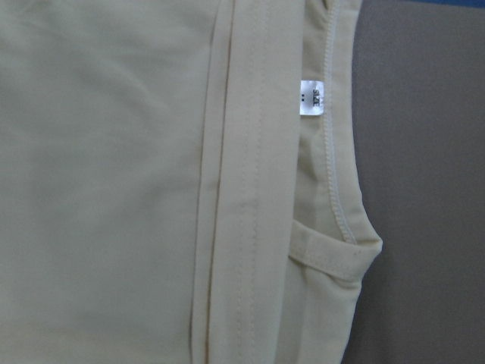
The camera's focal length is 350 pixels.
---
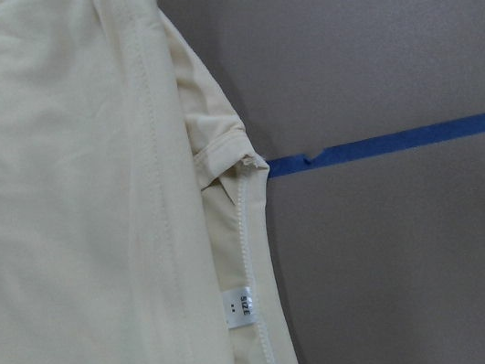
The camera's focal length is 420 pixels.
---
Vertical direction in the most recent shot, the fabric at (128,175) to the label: down.
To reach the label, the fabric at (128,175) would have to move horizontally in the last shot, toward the right.
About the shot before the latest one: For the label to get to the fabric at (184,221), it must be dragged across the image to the left.
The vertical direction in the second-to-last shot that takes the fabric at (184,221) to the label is up.
